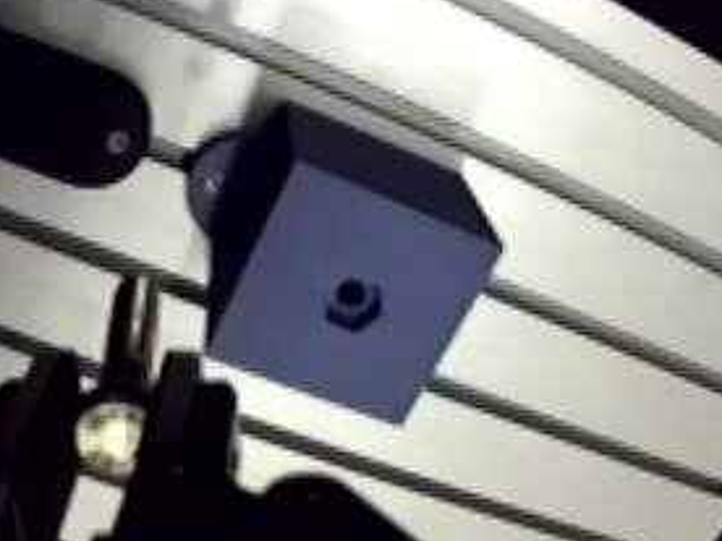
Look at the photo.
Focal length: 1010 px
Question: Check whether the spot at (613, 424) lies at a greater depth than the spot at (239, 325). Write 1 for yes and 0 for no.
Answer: 1

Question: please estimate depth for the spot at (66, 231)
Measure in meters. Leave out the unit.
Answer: 0.378

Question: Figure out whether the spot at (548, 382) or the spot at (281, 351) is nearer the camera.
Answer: spot at (281, 351)

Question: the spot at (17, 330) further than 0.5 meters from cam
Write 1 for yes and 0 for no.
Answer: 0

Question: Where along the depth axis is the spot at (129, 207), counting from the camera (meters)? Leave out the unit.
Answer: 0.378

